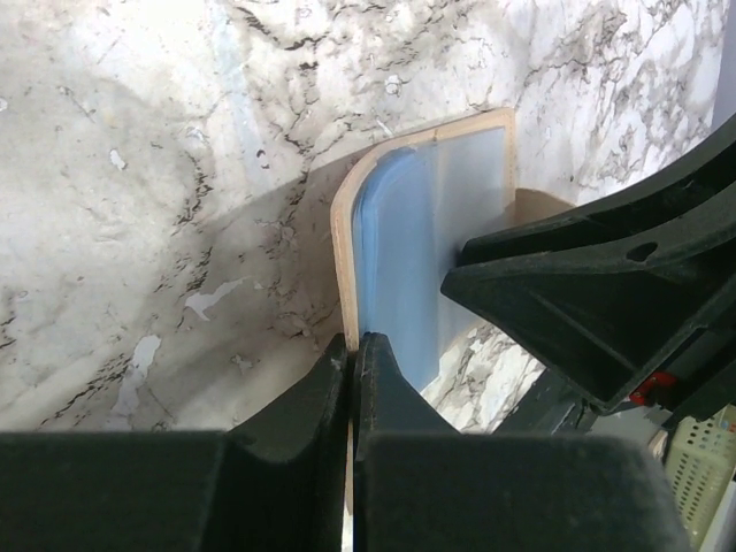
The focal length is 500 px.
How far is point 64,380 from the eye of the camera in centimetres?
12.0

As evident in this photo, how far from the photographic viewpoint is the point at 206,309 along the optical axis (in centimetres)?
14.4

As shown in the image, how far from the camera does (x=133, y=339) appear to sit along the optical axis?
0.428ft

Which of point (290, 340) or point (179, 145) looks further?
point (290, 340)

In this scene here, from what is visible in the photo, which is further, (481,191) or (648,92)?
(648,92)

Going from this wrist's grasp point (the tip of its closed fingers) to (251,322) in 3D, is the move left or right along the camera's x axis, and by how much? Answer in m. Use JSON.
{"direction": "left", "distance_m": 0.033}

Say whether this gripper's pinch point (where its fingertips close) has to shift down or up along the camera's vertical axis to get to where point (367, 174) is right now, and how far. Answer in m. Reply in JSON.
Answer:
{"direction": "up", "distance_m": 0.053}

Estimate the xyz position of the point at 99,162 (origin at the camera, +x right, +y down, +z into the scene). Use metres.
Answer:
(-0.062, -0.026, 0.116)

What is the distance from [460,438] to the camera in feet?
0.11

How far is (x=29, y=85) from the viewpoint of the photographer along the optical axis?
0.339 feet

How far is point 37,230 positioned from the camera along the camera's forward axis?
11.0cm

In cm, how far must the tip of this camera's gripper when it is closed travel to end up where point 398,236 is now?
4.6

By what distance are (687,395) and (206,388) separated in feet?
0.52

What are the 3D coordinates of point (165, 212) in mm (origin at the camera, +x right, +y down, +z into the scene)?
(-52, -16, 129)

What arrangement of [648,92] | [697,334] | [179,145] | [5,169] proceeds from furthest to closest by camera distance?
[648,92] > [697,334] > [179,145] > [5,169]

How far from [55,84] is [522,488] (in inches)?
4.71

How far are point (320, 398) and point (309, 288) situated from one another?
0.08 metres

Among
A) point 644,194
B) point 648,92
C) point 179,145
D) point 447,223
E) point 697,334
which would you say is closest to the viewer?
point 179,145

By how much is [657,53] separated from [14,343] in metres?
0.44

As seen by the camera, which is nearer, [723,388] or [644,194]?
[723,388]

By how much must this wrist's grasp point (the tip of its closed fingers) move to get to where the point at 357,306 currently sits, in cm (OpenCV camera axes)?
(0.0, -1.2, -1.0)

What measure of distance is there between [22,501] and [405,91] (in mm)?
177

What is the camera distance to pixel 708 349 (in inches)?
6.21

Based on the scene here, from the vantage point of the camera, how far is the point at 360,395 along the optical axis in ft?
0.32

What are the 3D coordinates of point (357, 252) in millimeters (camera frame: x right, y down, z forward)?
(-3, -7, 142)

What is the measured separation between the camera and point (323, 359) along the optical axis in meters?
0.12

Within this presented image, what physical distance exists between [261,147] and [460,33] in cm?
10.5
